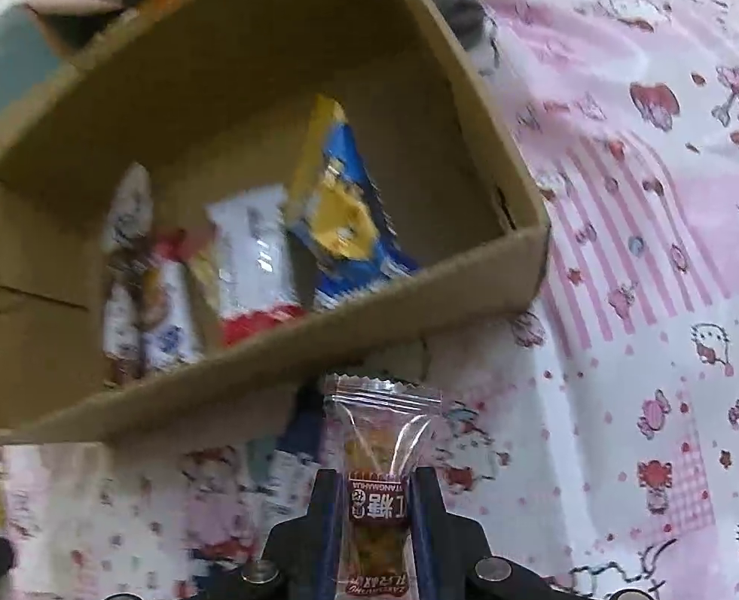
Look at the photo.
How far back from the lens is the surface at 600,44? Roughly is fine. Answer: That's 231 mm.
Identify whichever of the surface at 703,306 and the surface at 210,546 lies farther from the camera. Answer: The surface at 210,546 is further away.
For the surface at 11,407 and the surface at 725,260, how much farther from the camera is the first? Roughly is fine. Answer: The surface at 11,407 is 47 mm farther back.
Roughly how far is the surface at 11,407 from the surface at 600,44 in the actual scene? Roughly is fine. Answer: approx 411 mm
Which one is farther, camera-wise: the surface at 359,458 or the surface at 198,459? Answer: the surface at 198,459
